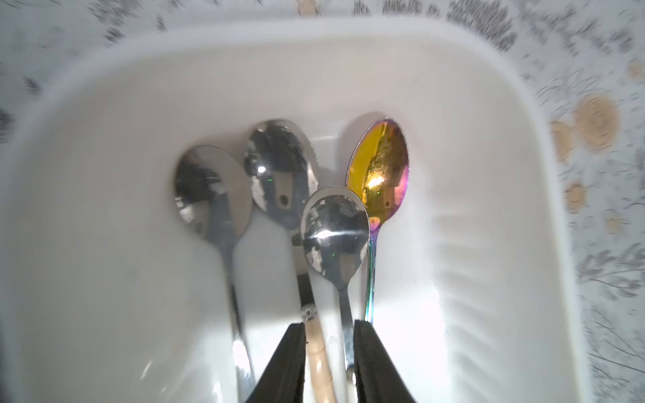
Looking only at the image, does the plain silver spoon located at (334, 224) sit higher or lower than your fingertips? Higher.
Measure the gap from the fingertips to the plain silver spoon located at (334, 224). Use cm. Approximately 4.3 cm.
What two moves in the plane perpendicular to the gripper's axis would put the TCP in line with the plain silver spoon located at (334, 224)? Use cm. Right by 0.4 cm and up by 3.1 cm.
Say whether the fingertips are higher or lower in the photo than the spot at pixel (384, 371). Higher.
